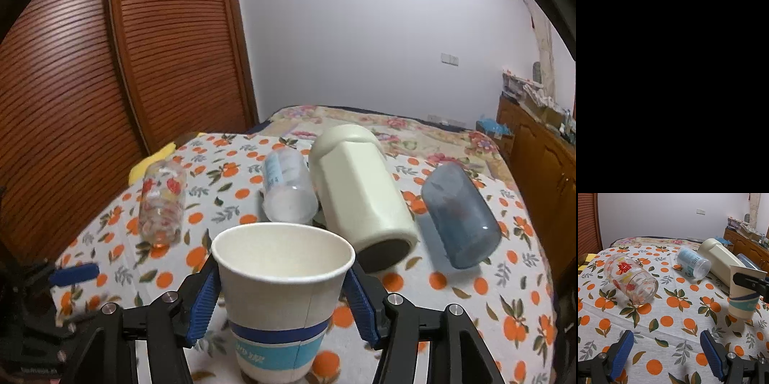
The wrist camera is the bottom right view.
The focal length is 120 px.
depth of point (720,323)
Reply in plain English.
7.4 inches, roughly.
Camera-to-point (743,337) range? Reply in plain English.
6.7 inches, roughly.
Please identify which of the table at (649,327) and the sideboard at (762,259) is nearest the camera. Reply in plain English.
It looks like the table is nearer.
Which sits closer to the camera, point (661,319) or point (752,251), in this frame? Reply in plain English.
Point (661,319) sits closer.
Depth estimate for point (686,234), please. Reply in plain English.
It's roughly 80.5 inches from the lens.
need distance the sideboard at (762,259) to point (686,234)
Reply in plain English.
approx 55.8 inches
Work out how far the table at (649,327) is from point (720,323). Reply in plain English.
Around 4.8 inches.
Report the depth value at point (766,307). Reply in plain English.
Depth: 9.7 inches.
